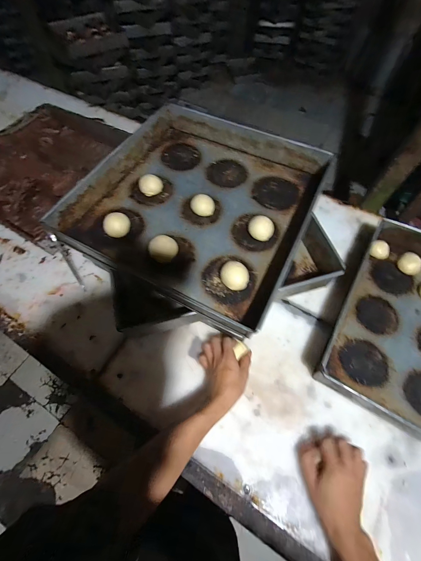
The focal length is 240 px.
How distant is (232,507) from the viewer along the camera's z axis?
406mm

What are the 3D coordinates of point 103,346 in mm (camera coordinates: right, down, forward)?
(-227, 140, 518)

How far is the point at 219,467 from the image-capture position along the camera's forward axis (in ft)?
1.372

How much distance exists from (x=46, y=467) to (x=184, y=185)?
140.7cm

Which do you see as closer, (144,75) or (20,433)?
(20,433)

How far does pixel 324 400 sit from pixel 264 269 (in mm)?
279

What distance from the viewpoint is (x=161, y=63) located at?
80.34 inches

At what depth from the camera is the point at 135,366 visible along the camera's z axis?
496mm

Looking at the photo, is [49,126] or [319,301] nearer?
[319,301]

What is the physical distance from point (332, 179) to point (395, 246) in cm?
149.9

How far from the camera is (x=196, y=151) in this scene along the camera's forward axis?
0.569 meters

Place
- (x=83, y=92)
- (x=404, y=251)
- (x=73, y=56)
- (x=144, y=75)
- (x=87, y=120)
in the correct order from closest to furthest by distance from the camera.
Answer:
(x=404, y=251) → (x=87, y=120) → (x=73, y=56) → (x=83, y=92) → (x=144, y=75)

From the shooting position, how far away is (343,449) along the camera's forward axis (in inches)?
15.37

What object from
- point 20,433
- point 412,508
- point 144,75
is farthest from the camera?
point 144,75

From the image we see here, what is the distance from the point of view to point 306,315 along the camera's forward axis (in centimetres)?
54.4

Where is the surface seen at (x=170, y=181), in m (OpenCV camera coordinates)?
(-0.088, -0.215, 0.532)

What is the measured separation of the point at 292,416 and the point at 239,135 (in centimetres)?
58.9

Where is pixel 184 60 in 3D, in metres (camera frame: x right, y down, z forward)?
(-0.232, -1.995, 2.215)

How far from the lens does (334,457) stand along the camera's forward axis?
1.262 feet

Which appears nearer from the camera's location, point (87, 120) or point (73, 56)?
point (87, 120)

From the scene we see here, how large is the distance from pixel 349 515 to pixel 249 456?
0.509 ft

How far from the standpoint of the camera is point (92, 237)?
48.5 centimetres

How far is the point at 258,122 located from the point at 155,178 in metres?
2.496
